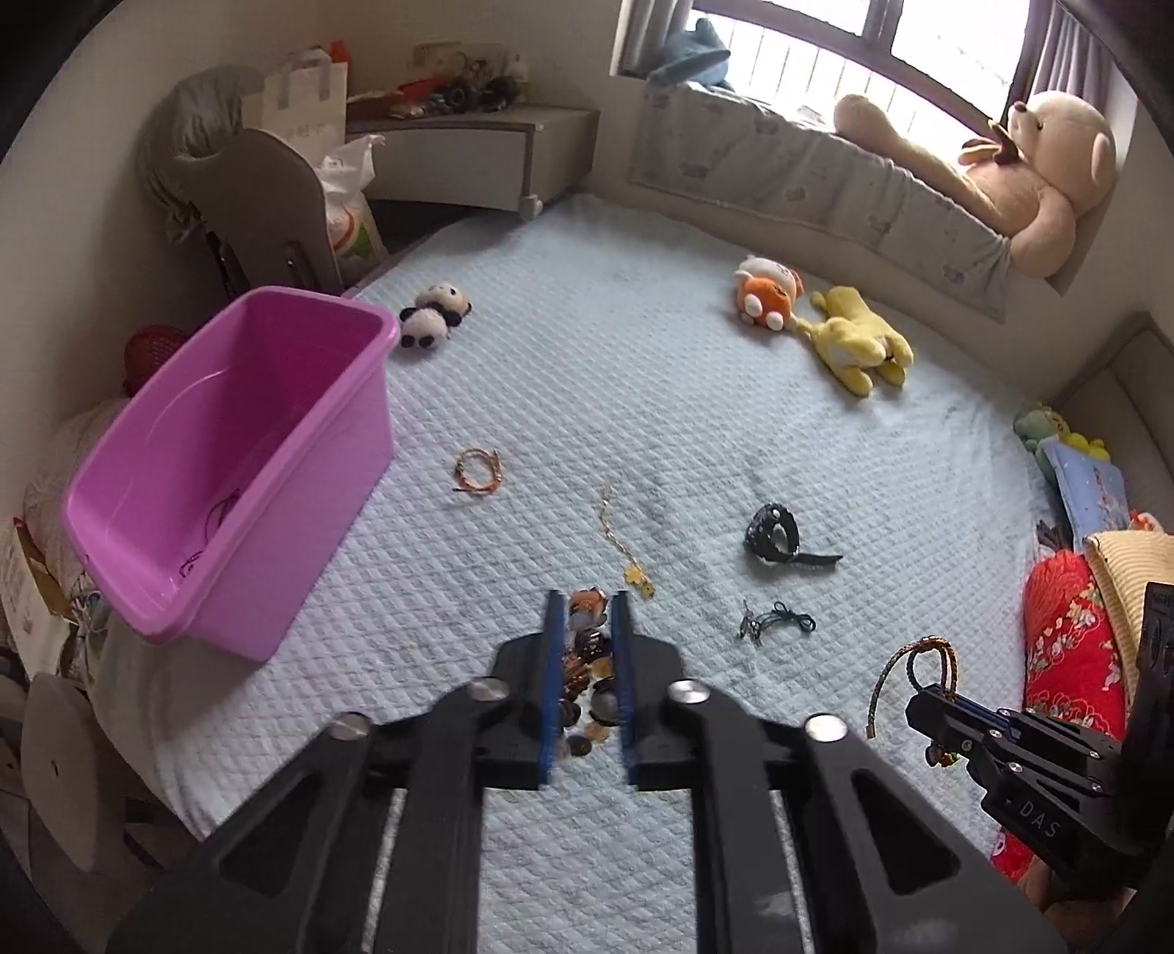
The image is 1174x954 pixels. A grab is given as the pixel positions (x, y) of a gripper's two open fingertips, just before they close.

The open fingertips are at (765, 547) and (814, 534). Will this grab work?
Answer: No

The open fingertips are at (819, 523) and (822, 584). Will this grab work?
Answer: No

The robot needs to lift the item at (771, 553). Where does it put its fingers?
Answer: [[743, 539], [801, 528]]

